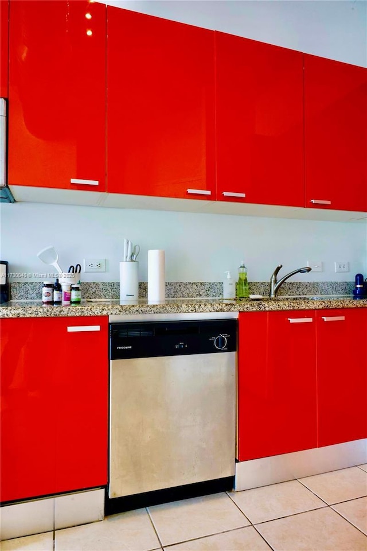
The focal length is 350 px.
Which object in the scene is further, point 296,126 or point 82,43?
point 296,126

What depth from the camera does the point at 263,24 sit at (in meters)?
2.45

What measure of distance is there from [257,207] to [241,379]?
3.30 feet

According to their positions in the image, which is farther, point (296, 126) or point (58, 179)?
point (296, 126)

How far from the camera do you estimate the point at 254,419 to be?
171cm

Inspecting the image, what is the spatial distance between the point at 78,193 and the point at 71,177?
0.36 feet

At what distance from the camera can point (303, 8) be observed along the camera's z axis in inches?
101

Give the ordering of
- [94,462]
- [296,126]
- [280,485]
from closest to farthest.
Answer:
[94,462] → [280,485] → [296,126]

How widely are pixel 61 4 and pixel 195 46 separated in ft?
2.20

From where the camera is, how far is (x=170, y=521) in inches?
58.6

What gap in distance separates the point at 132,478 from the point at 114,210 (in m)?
1.38

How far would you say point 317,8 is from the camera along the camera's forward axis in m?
2.61

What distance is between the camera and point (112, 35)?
172 cm

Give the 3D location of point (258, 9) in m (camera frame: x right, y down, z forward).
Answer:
(0.52, -1.84, 2.44)

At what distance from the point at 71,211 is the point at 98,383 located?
3.27 ft

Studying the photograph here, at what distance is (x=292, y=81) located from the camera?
2078 millimetres

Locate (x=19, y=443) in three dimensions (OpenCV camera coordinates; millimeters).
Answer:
(-647, 660, 1388)

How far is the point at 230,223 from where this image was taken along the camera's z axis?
2.32m

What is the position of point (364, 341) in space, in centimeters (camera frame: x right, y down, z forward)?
(101, 36, 196)

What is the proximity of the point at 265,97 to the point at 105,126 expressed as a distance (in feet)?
3.10

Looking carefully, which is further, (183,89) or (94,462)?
(183,89)

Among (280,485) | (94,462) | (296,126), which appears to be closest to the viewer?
(94,462)

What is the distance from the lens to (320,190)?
2.14m
